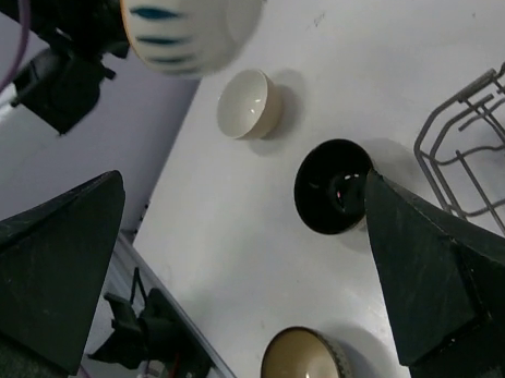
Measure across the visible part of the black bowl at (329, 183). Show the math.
Actual span ≈ 11.1 cm
Opposite edges: (324, 234), (339, 140)
Span in pixels = √((339 - 324)² + (234 - 140)²) = 95 px
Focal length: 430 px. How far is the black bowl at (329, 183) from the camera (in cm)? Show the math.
Distance = focal length · actual span / span in pixels = 430 · 11.1 / 95 = 50.2 cm
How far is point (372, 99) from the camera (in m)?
0.56
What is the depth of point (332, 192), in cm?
54.2
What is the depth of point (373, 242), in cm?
13.8
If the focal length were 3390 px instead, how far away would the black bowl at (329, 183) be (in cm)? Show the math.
Distance = focal length · actual span / span in pixels = 3390 · 11.1 / 95 = 396.1 cm
